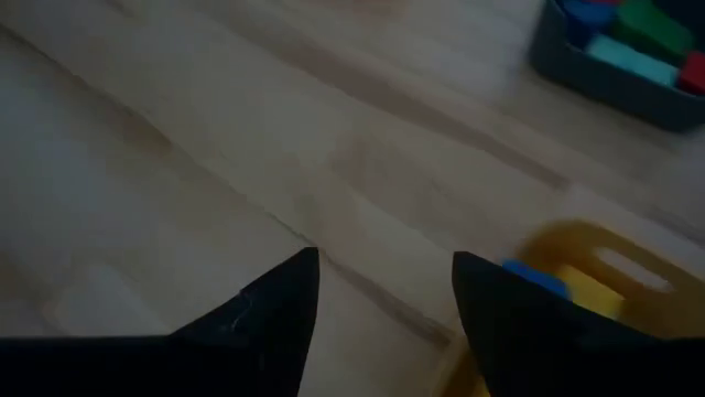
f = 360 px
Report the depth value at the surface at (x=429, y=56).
It's about 295mm away.
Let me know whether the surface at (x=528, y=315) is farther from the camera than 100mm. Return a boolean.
false
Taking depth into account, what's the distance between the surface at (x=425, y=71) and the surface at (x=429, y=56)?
16mm
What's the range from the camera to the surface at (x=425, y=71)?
290mm, roughly.
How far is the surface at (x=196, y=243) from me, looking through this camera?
Roughly 242mm.
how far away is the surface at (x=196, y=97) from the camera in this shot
Close to 290mm.
